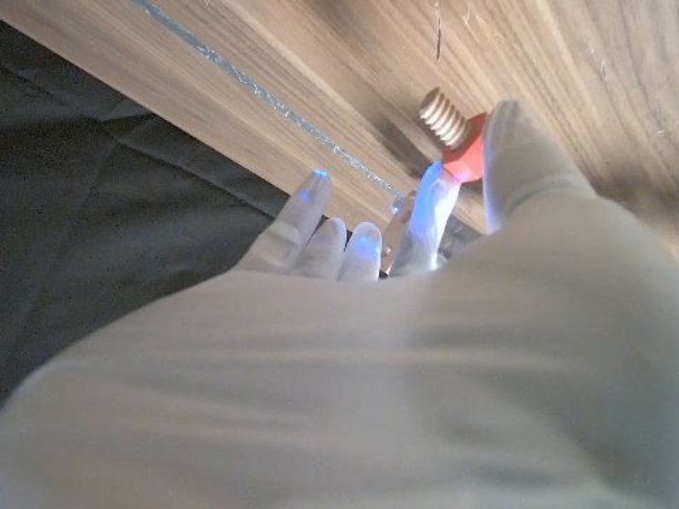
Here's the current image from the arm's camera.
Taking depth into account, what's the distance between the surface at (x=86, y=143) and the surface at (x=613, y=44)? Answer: 60.1 centimeters.
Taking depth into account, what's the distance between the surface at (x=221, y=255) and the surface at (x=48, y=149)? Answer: 25.5 centimeters.
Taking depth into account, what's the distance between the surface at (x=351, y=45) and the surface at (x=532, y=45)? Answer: 12.1 centimeters.
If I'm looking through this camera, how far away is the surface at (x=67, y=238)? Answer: 48.4 centimeters.
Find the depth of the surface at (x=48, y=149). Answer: 46.9 centimeters.
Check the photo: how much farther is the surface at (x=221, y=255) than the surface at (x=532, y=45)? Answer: 40.8 centimeters.
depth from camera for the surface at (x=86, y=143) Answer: 48.7 centimeters.
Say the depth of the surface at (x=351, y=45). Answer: 23.6 centimeters.
